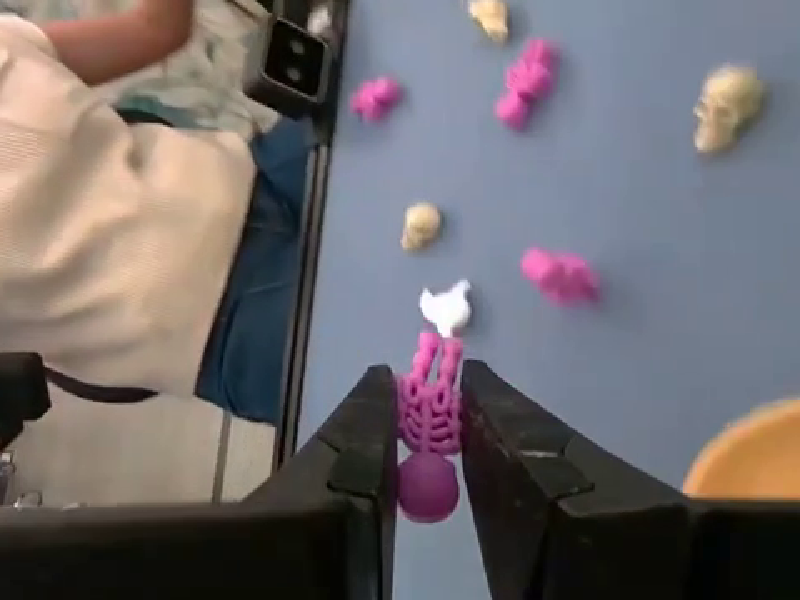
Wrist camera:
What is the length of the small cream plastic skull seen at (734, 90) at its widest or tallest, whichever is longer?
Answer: approximately 25 mm
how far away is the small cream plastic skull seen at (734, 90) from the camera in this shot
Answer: approximately 158 mm
